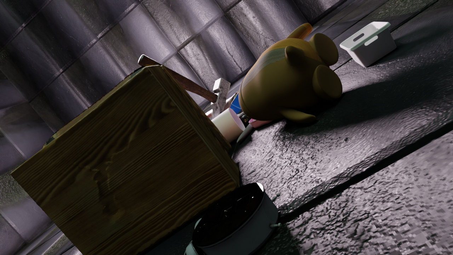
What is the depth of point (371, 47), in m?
0.614
